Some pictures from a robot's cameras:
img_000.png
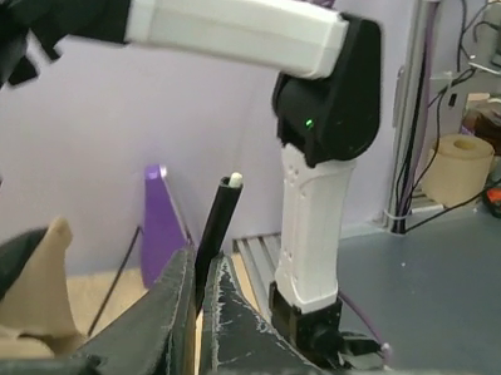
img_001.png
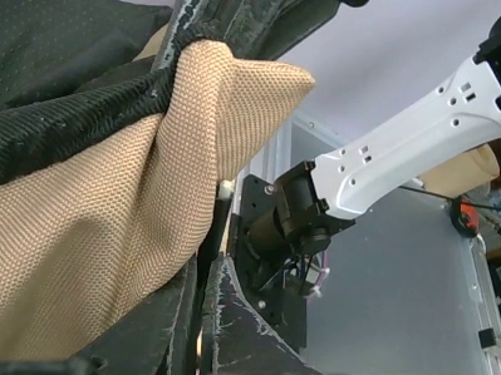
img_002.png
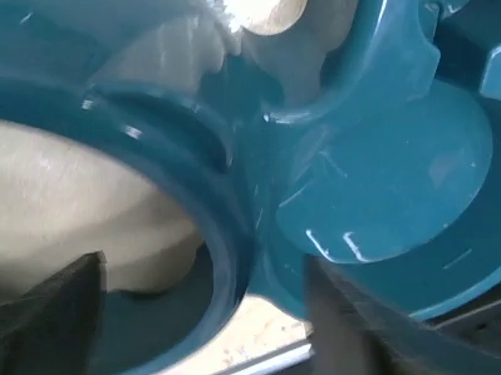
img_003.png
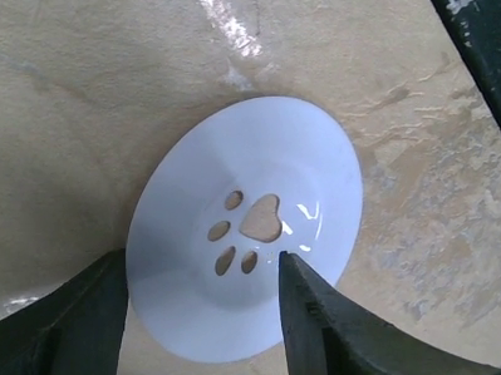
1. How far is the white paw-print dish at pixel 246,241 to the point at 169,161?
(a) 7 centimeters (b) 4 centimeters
(b)
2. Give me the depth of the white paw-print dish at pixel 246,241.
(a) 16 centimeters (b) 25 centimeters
(a)
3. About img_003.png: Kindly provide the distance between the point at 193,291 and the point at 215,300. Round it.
1 centimeter
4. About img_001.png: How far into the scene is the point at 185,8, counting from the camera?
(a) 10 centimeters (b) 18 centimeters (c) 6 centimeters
(a)
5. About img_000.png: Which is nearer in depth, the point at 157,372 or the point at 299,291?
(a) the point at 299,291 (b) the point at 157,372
(b)
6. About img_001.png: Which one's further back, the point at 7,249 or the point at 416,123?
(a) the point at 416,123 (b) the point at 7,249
(a)
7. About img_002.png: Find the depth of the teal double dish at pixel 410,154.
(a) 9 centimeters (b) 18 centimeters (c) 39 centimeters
(b)
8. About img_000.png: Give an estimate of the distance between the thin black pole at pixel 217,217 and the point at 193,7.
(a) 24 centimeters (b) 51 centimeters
(a)
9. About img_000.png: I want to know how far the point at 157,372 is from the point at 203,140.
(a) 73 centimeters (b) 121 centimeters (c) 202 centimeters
(a)
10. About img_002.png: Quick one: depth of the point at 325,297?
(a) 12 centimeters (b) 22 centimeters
(a)
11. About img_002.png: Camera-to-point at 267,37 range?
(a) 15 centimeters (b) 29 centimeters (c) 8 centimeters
(a)
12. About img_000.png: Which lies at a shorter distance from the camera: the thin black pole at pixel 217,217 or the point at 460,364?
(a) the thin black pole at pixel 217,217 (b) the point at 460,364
(a)
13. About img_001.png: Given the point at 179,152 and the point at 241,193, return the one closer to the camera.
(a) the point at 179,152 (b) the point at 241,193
(a)
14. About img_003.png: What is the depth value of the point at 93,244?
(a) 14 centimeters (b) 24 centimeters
(a)
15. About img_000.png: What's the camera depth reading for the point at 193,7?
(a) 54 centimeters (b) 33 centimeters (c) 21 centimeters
(b)
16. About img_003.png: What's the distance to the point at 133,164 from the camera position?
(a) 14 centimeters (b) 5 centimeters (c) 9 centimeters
(a)
